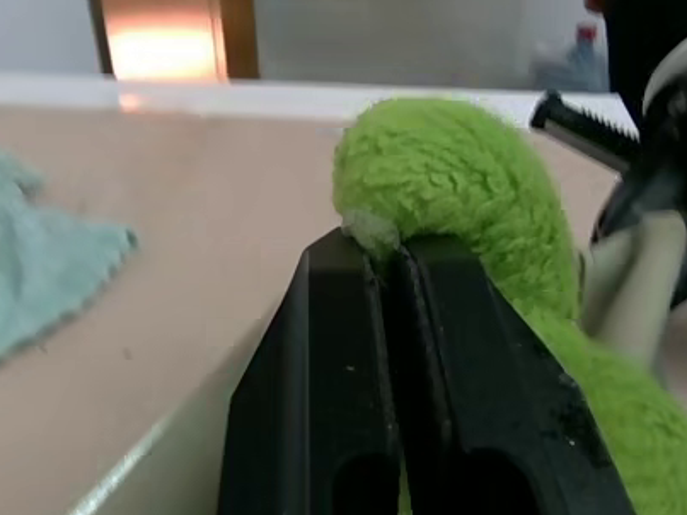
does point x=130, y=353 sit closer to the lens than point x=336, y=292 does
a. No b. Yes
a.
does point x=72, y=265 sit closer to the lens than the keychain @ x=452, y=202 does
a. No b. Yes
a.
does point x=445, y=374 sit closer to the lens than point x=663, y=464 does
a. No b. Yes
b.
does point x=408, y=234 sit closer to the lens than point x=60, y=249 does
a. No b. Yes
b.
